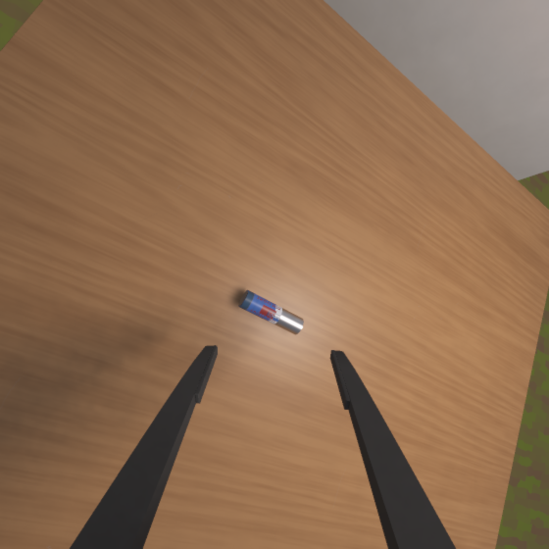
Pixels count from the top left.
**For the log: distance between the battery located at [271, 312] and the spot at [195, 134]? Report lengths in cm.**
approximately 18.6 cm

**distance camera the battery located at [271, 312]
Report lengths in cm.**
approximately 22.8 cm

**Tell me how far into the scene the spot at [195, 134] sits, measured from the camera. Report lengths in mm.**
approximately 231 mm

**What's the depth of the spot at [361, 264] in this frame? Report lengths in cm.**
approximately 28.7 cm

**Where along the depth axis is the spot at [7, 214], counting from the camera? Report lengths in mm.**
approximately 183 mm

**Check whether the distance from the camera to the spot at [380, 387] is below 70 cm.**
yes

